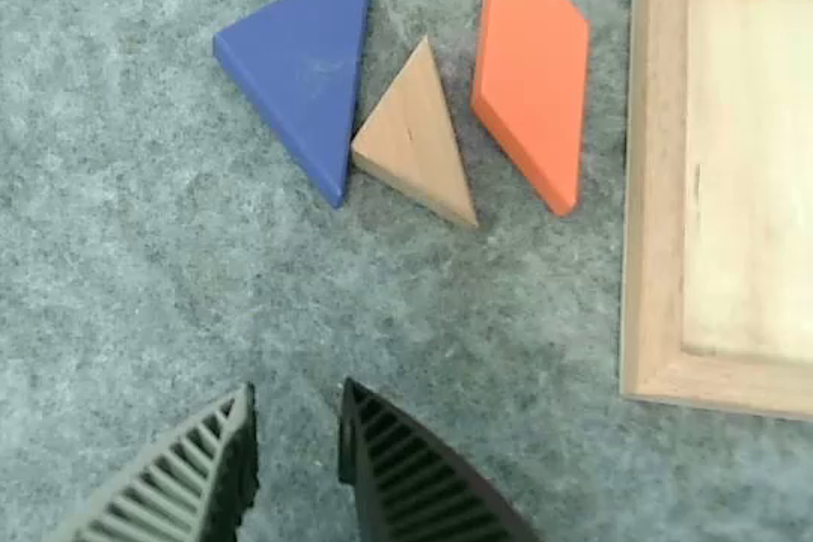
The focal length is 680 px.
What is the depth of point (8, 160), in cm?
16.1
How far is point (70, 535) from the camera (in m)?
0.088
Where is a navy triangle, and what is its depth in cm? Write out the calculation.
Location: (303, 63)
Endpoints: (221, 67), (357, 84)
Size in the image = sqrt((357 - 221)^2 + (84 - 67)^2) = 137 px
Actual size: about 3.2 cm
Depth = focal length * actual size / size in the image = 680 * 3.2 / 137 = 15.9 cm
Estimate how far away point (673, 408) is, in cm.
15.3
